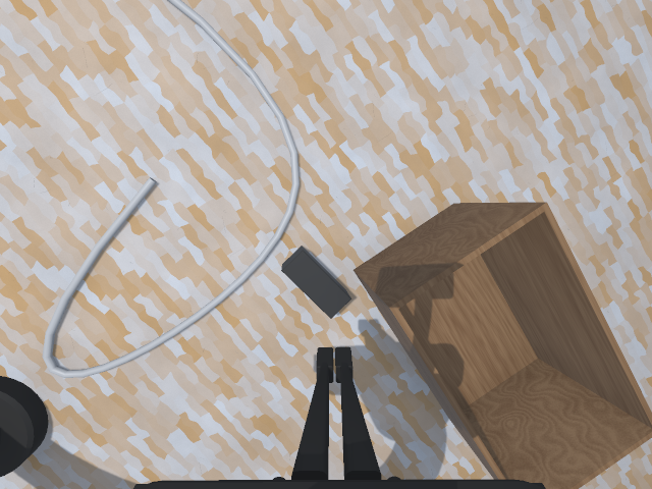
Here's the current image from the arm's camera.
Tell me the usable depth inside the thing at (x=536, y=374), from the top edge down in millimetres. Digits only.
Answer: 112
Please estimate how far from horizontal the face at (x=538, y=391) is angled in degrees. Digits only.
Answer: 90
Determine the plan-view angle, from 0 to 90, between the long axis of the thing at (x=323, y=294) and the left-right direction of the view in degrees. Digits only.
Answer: 46
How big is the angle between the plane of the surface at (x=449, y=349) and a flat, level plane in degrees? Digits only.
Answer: 0
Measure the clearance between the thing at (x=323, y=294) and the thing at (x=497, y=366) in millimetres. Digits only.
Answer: 17
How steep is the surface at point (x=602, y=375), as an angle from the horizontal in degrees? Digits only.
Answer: 90
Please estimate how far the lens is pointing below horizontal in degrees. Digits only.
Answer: 80
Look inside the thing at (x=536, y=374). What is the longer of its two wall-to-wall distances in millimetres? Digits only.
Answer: 191
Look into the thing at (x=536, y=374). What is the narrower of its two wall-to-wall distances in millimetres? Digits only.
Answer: 112
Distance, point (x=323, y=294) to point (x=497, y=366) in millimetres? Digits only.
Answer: 214
